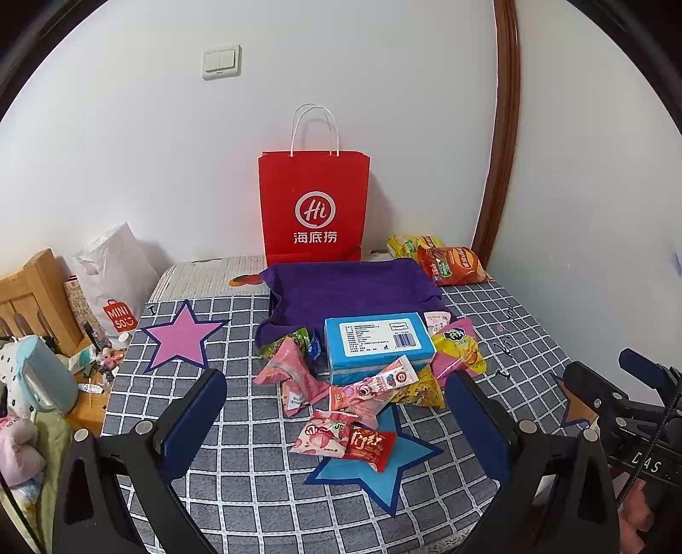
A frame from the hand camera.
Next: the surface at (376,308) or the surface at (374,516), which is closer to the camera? Comparing the surface at (376,308) and the surface at (374,516), the smaller distance from the camera belongs to the surface at (374,516).
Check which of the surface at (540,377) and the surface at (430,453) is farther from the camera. In this photo, of the surface at (540,377) and the surface at (430,453), the more distant one is the surface at (540,377).
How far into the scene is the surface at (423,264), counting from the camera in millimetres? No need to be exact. From where the picture was taken, the surface at (423,264) is about 607 millimetres away.
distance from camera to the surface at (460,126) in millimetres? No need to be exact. The distance from the camera to the surface at (460,126) is 575 millimetres.
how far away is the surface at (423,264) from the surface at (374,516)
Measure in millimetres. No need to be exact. The real-world distance between the surface at (374,516) and the surface at (423,264) is approximately 534 millimetres.
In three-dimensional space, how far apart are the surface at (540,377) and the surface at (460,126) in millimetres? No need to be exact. The surface at (540,377) and the surface at (460,126) are 675 millimetres apart.
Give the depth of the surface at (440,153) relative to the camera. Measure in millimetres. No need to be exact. The surface at (440,153) appears at a camera distance of 618 millimetres.
